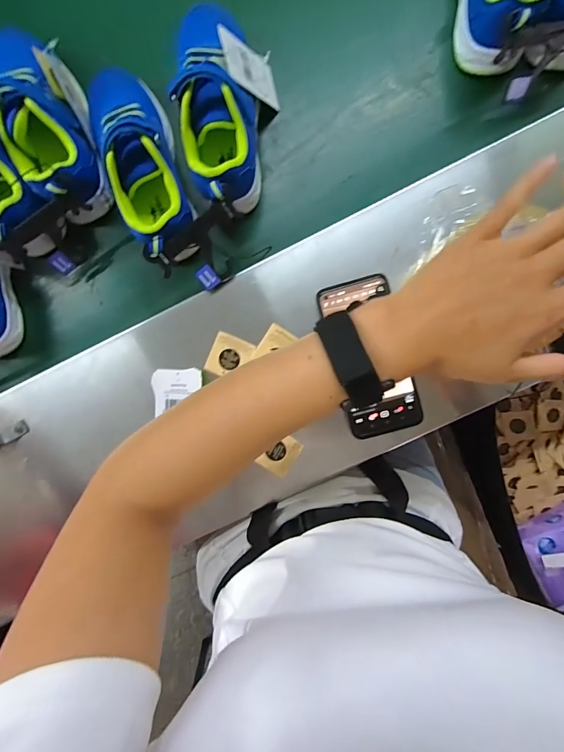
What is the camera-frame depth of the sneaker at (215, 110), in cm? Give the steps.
Opposite edges: (198, 5), (239, 214)
Actual span parallel to the image plane ≈ 21.5 cm
Apparent span = √((239 − 198)² + (214 − 5)²) = 213 px
Focal length ≈ 350 px
Depth = focal length × actual span ÷ apparent span = 350 × 21.5 ÷ 213 = 35.3 cm
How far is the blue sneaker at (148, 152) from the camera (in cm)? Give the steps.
Opposite edges: (102, 70), (161, 251)
Actual span parallel to the image plane ≈ 19.2 cm
Apparent span = √((161 − 102)² + (251 − 70)²) = 190 px
Depth = focal length × actual span ÷ apparent span = 350 × 19.2 ÷ 190 = 35.4 cm
